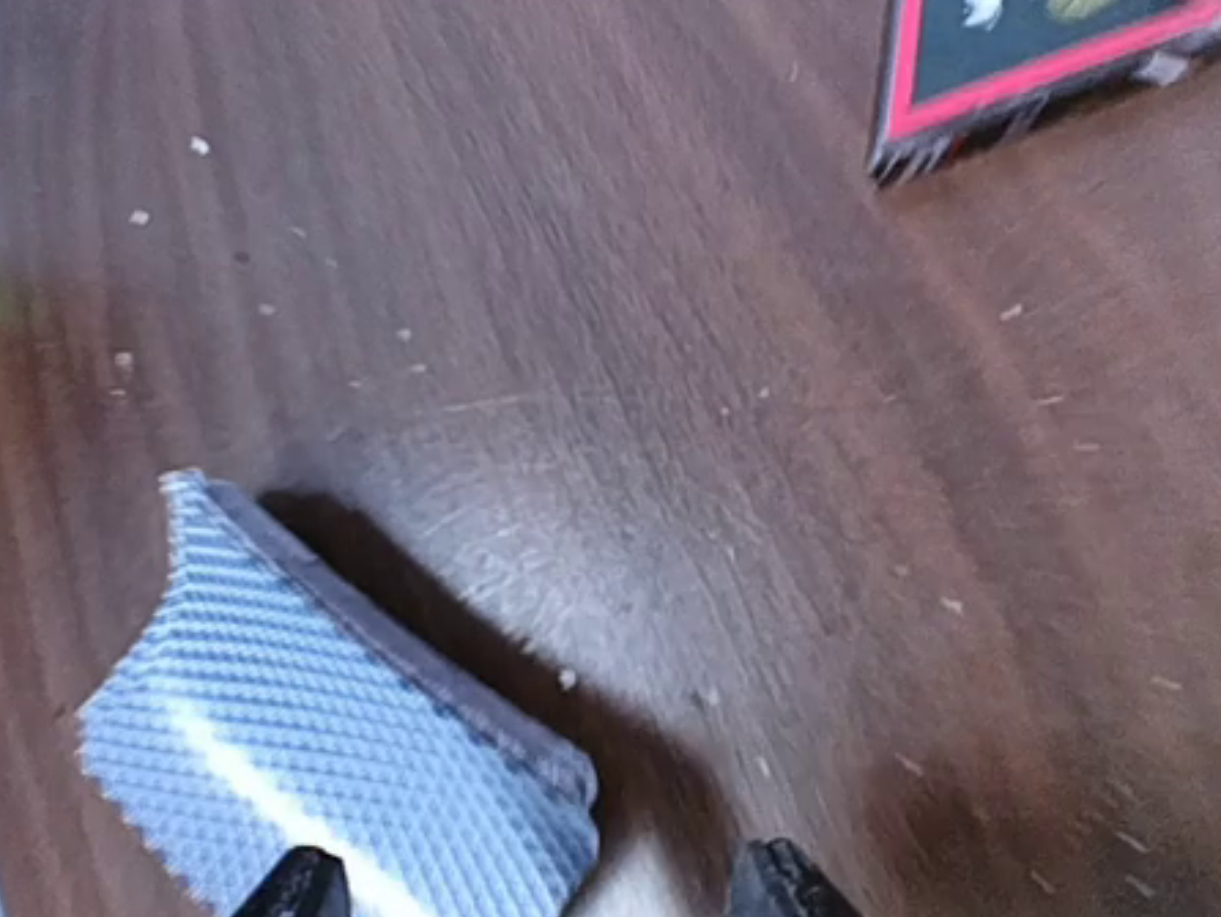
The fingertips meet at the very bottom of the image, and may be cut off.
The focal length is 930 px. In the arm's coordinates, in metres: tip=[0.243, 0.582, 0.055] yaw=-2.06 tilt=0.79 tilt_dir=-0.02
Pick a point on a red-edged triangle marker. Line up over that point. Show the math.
Red-edged triangle marker: at (1033, 1)
Spot straight below the gripper: (644, 830)
Gap right in the image ~ 0.072 m
Gap up in the image ~ 0.113 m
Image right, in the arm's axes = (cos(yaw), sin(yaw)) = (cos(-2.06), sin(-2.06)) = (-0.470, -0.883)
Image up, in the arm's axes = (-sin(yaw), cos(yaw)) = (0.883, -0.470)
Move = gap right * image right + gap up * image up = 0.072 * (-0.470, -0.883) + 0.113 * (0.883, -0.470) = (0.066, -0.117) m
Target = tip + move = (0.243, 0.582) + (0.066, -0.117) = (0.309, 0.465) m
Distance to move = sqrt(0.066**2 + (-0.117)**2) = 0.134 m
Lined up to begin with (within 0.02 m)? 0.134 >= 0.02, so no
